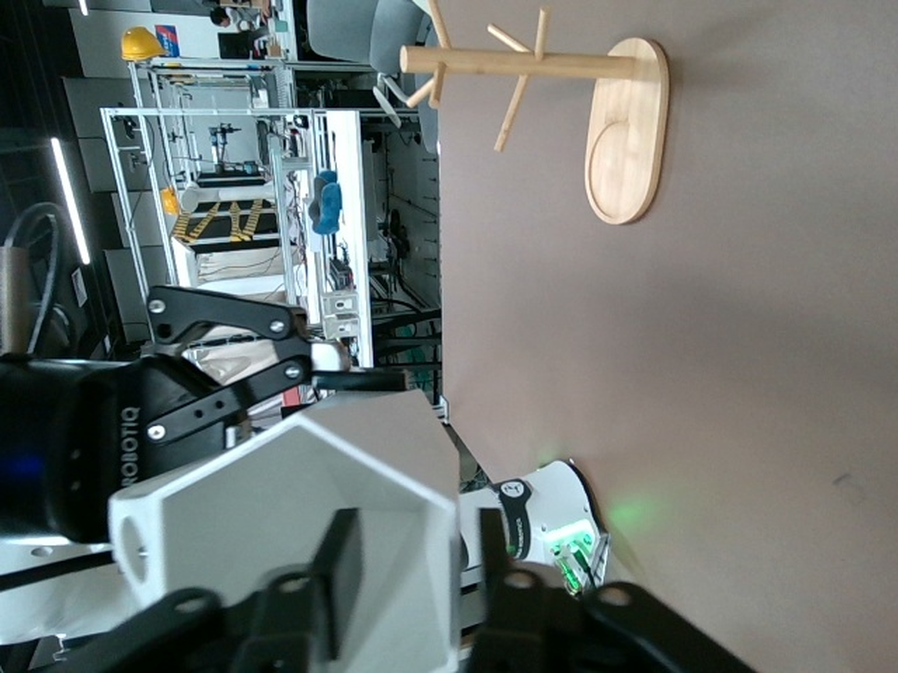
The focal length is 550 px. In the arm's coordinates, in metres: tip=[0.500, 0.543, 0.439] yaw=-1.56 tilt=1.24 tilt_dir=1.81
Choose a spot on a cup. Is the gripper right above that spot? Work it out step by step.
Cup: at (282, 518)
Going straight down, the gripper lands at: (416, 536)
Gap right in the image ≈ -0.018 m
Gap up in the image ≈ 0.004 m
Image right, in the arm's axes = (cos(yaw), sin(yaw)) = (cos(-1.56), sin(-1.56)) = (0.011, -1.000)
Image up, in the arm's axes = (-sin(yaw), cos(yaw)) = (1.000, 0.011)
Move = gap right × image right + gap up × image up = -0.018 × (0.011, -1.000) + 0.004 × (1.000, 0.011) = (0.004, 0.018) m
Target = tip + move = (0.500, 0.543) + (0.004, 0.018) = (0.504, 0.561) m
Distance to move = √(0.004² + 0.018²) = 0.018 m
Lined up (within 0.02 m)? 0.018 < 0.02, so yes
